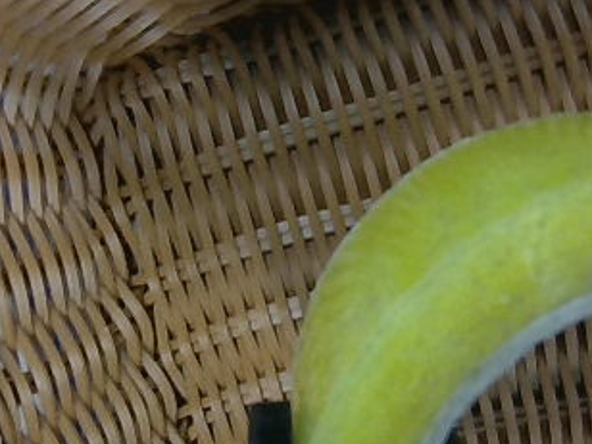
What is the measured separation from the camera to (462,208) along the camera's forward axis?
0.123 m

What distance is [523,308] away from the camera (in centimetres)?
11.2

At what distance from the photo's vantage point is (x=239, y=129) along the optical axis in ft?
0.709

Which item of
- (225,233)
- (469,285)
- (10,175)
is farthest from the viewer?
(225,233)

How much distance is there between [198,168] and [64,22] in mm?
47

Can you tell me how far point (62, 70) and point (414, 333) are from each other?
124mm

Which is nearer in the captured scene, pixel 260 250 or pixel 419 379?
pixel 419 379

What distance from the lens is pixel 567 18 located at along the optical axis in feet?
0.688

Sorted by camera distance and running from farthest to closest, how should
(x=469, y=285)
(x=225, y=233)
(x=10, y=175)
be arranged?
(x=225, y=233) → (x=10, y=175) → (x=469, y=285)

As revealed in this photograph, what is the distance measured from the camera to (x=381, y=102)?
0.700 ft

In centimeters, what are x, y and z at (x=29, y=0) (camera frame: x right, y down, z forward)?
(-5.3, -4.4, 18.1)

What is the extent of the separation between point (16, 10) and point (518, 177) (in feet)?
0.362

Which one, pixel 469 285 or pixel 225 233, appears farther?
pixel 225 233

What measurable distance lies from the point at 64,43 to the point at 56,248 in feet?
0.153

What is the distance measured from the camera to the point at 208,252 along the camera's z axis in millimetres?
222

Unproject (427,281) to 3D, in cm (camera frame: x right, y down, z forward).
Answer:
(1.7, 0.8, 11.3)

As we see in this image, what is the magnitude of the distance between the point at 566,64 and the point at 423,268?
0.373ft

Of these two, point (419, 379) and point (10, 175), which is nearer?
point (419, 379)

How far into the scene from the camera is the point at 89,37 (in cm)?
20.1

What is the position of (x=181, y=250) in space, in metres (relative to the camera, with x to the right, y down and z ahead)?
(-0.028, 0.007, 0.222)

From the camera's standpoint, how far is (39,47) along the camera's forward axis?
0.638 feet

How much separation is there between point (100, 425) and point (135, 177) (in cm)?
6.0

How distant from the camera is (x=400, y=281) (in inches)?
4.66
